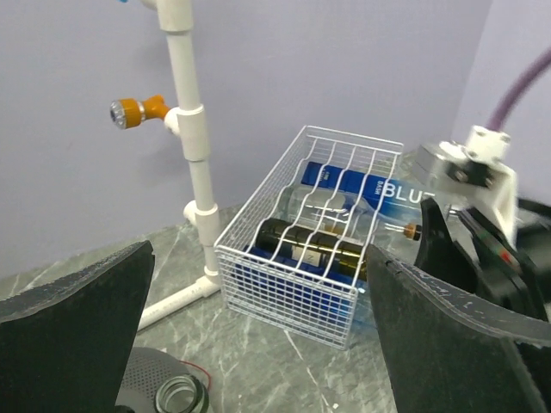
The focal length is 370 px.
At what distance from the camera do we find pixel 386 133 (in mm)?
892

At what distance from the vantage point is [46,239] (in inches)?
26.21

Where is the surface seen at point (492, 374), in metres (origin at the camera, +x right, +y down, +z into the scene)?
(0.039, 0.030, 0.066)

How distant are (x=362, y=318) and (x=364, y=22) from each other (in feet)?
1.762

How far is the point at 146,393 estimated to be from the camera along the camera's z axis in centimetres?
43.7

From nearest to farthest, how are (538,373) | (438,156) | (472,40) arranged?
1. (538,373)
2. (438,156)
3. (472,40)

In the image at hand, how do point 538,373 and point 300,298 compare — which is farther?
point 300,298

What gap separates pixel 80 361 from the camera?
0.304 feet

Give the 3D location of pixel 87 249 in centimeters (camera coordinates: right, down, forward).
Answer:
(-36.3, 8.4, 71.2)

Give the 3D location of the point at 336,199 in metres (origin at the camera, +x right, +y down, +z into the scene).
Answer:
(0.108, -0.013, 0.665)

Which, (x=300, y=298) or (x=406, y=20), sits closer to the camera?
(x=300, y=298)

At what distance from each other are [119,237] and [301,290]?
42.1cm

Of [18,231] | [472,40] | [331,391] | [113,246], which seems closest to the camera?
[331,391]

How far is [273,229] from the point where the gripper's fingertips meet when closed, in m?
0.461

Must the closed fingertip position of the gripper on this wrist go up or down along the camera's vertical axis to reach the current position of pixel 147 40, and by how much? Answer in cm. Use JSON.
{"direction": "up", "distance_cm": 27.1}

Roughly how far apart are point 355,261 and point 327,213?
15.0 centimetres

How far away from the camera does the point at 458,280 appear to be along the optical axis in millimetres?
320

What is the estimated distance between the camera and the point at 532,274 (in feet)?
0.736

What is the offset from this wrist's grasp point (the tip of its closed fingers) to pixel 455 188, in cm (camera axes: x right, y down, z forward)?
(12.3, -3.0, 9.0)

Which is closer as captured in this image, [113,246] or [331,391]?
[331,391]

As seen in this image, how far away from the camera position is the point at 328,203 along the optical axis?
0.637m

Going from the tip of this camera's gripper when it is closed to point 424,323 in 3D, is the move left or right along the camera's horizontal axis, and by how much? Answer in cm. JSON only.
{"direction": "right", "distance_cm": 4.5}

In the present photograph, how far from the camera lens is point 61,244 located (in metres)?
0.683

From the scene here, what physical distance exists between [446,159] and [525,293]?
0.089 meters

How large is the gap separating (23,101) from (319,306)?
51.9 cm

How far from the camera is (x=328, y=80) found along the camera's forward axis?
0.740m

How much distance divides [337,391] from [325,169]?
0.420 m
